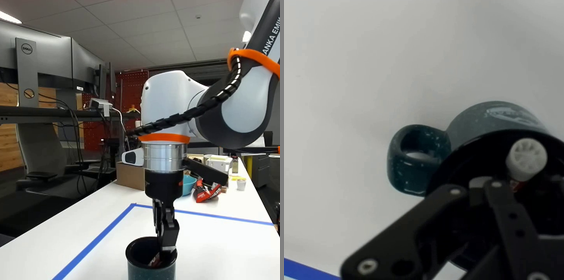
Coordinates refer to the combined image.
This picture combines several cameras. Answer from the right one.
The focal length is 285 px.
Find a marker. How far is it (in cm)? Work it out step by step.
Location: (526, 157)
Edge pixels: (508, 174), (541, 144)
Size in pixels = √((541 - 508)² + (174 - 144)²) = 45 px
Actual size ≈ 2.3 cm
Depth = focal length · actual size / size in pixels = 285 · 2.3 / 45 = 14.6 cm
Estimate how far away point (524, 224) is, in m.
0.093
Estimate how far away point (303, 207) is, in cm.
27.1
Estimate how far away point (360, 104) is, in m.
0.236
